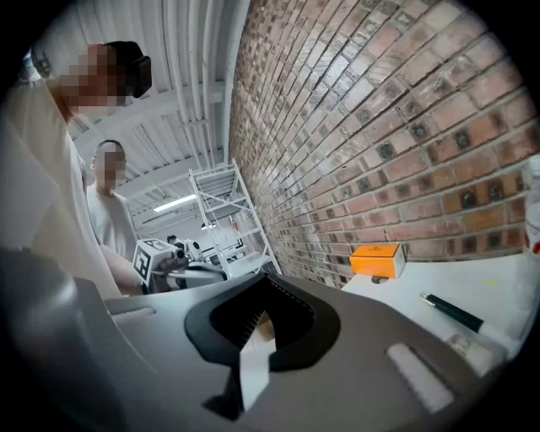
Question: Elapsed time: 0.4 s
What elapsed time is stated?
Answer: The stated elapsed time is 0.4 s.

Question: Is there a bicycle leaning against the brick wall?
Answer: No, there is not.

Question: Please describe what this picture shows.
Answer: The picture is a fisheye view past a gripper toward a white table with an orange box and a dark pen-like object, beside a brick wall, with two people in white shirts and a metal rack in the background.

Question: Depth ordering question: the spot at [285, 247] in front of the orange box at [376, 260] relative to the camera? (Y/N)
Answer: N

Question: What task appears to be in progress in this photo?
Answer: A gripper appears to be held over a white table, possibly to handle the small items lying on it.

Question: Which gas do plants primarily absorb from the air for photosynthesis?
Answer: Plants primarily absorb carbon dioxide for photosynthesis.

